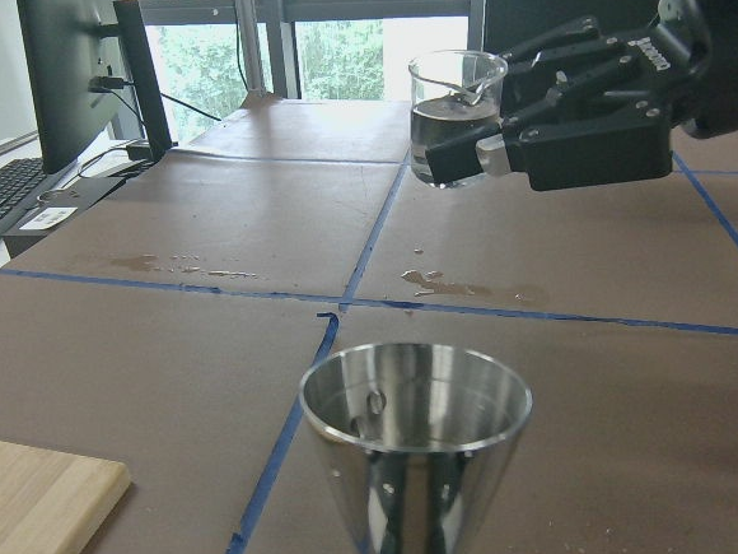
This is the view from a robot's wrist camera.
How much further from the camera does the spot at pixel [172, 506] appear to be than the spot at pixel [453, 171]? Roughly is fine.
About 74 millimeters
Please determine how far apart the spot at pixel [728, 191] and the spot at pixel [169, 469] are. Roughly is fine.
About 744 millimeters
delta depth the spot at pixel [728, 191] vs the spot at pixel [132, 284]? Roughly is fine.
About 152 millimeters
